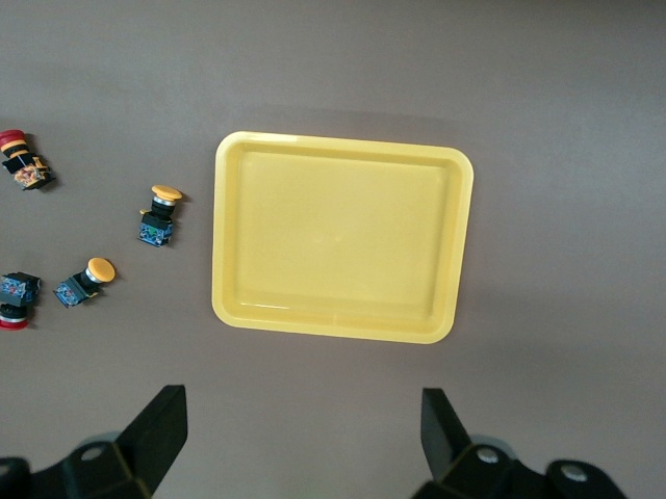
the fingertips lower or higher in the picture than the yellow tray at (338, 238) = Lower.
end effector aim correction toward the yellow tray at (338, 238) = 0.02m to the right; 0.03m up.
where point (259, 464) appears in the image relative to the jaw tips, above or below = Below.
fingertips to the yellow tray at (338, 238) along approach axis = 0.41m.
